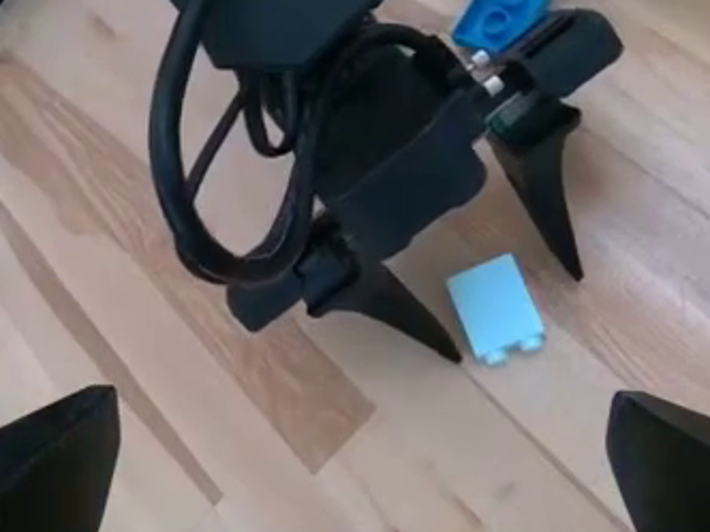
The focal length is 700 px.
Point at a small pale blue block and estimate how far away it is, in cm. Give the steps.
Pixel: (495, 304)
Opposite edges: (478, 265), (512, 348)
Size in pixels = sqrt((512 - 478)^2 + (348 - 265)^2) = 90 px
Physical size: about 4.0 cm
Depth = focal length * physical size / size in pixels = 700 * 4.0 / 90 = 31.1 cm
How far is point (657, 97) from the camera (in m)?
0.317
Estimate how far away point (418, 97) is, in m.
0.222
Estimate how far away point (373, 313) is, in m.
0.304
